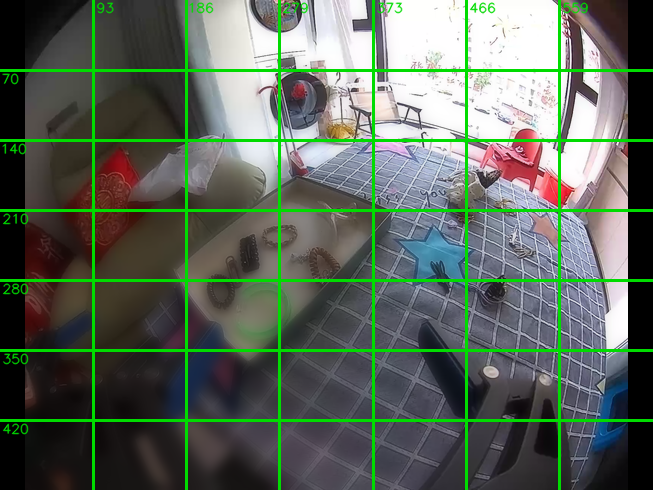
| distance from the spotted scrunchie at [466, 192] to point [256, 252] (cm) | 38.7 |
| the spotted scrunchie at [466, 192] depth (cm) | 35.7 |
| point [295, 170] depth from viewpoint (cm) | 140.3 |
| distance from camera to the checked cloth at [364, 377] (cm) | 22.6 |
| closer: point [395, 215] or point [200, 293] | point [200, 293] |
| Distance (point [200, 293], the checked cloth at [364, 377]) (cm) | 25.8 |
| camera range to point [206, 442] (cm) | 17.7 |
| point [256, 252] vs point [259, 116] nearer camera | point [256, 252] |
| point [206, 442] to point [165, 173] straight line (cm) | 80.2 |
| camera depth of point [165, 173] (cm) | 64.4 |
